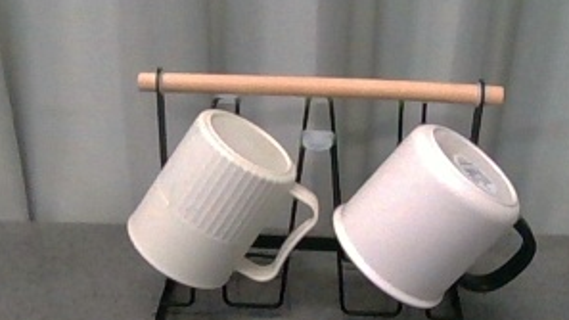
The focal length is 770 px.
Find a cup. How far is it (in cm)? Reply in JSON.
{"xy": [225, 182], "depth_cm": 48.7}
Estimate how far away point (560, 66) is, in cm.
64.9
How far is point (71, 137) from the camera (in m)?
0.682
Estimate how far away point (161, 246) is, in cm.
51.3
